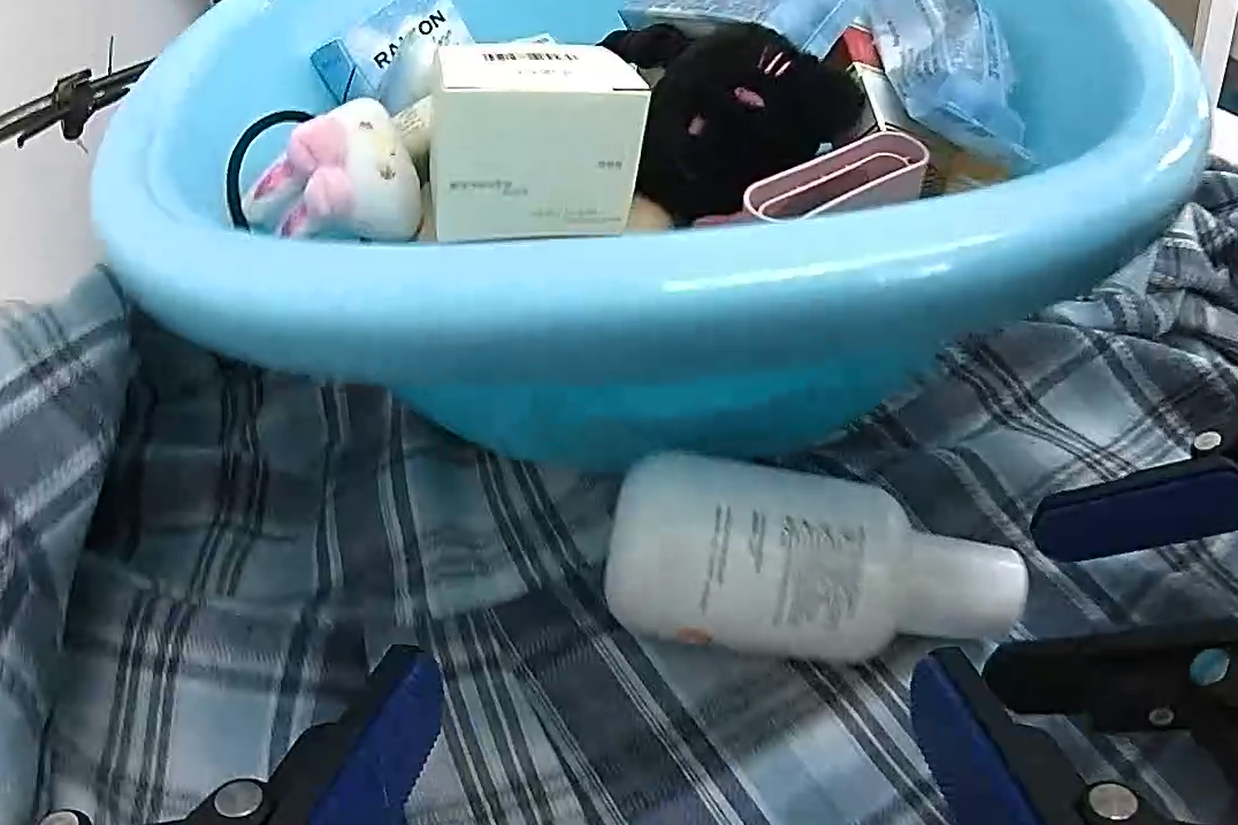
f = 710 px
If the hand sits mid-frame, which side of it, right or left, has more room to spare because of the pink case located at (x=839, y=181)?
Left.
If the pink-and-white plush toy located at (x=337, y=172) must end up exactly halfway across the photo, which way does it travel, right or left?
Right.
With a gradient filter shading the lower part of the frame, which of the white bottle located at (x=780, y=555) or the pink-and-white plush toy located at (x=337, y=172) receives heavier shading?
The white bottle.
